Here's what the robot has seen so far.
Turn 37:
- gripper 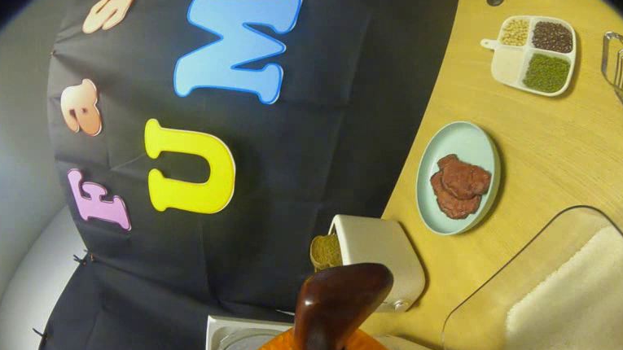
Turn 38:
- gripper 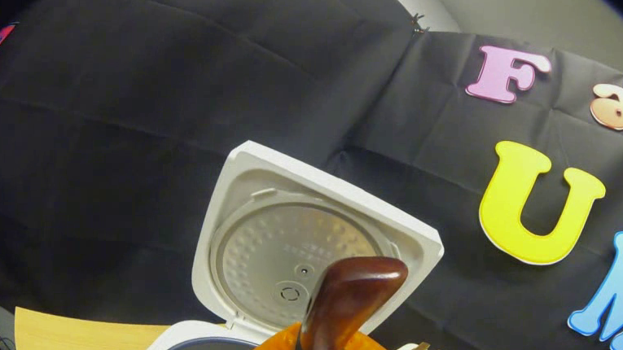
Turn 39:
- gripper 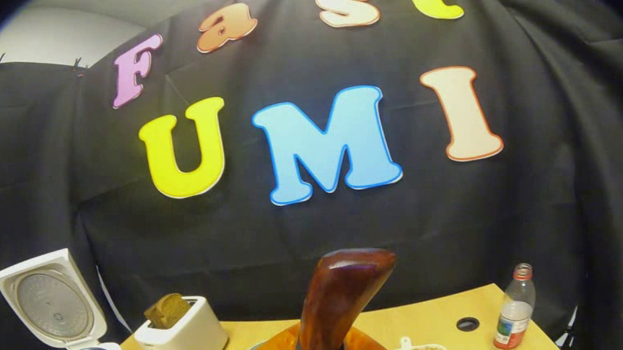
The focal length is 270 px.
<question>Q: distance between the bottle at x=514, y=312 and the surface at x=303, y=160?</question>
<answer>0.625 metres</answer>
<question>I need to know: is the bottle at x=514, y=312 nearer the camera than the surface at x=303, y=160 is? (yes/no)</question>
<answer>Yes</answer>
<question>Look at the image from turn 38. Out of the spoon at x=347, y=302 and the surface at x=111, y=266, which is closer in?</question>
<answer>The spoon at x=347, y=302</answer>
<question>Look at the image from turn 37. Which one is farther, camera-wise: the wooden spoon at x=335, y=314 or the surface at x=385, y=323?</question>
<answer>The surface at x=385, y=323</answer>
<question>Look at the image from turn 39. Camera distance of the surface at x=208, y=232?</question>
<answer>0.742 metres</answer>
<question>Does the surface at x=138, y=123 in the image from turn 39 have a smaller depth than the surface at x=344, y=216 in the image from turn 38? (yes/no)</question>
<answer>No</answer>
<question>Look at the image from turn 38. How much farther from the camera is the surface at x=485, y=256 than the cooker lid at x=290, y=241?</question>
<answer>0.287 metres</answer>
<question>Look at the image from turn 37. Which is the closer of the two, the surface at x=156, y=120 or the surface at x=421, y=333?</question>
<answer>The surface at x=421, y=333</answer>
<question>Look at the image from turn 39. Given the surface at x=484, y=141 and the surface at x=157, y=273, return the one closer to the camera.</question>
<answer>The surface at x=484, y=141</answer>
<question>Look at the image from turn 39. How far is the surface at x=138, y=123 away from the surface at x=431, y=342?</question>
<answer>1.160 metres</answer>
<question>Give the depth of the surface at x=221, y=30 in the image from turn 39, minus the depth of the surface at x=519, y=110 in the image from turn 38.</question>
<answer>0.153 metres</answer>
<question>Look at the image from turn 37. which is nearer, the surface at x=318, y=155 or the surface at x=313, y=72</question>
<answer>The surface at x=313, y=72</answer>
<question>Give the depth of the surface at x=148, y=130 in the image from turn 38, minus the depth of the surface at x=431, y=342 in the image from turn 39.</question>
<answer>0.178 metres</answer>
